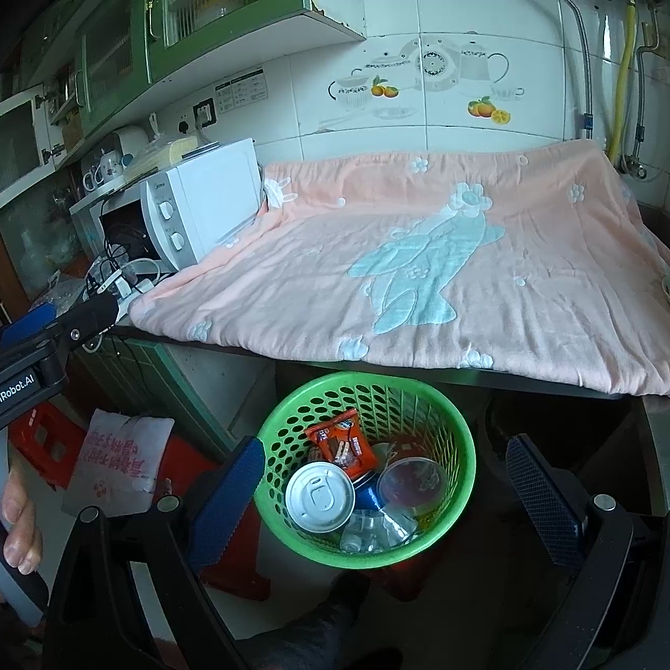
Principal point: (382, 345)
Could you estimate the x, y, z coordinates of the orange snack wrapper relative to the camera? I'd like them in inches, and the axes are x right, y down, z forward.
Answer: (-2.3, 4.8, 16.8)
Compute the position of the white pull-tab lid relative to the camera in inches. Axis convention: x right, y down, z forward.
Answer: (-3.3, 7.5, 14.8)
